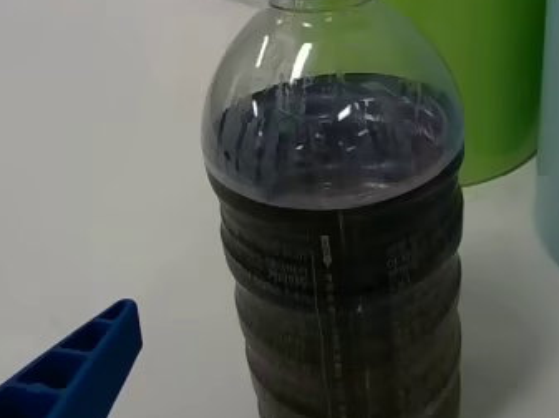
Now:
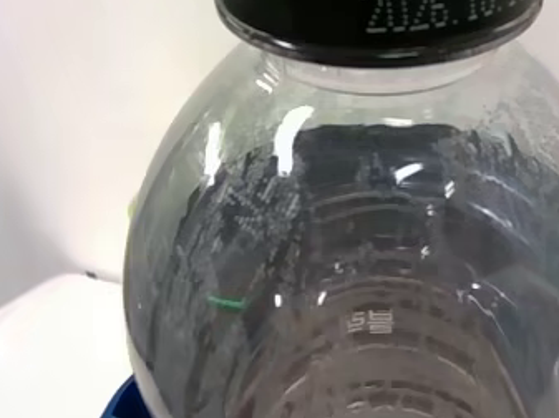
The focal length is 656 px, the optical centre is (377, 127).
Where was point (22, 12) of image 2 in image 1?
out of view
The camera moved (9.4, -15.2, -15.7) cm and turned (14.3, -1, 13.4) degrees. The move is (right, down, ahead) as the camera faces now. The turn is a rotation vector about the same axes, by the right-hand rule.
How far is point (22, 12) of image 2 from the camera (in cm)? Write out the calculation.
In image 1: out of view, so can't triangulate
Depth ≈ 76.1 cm
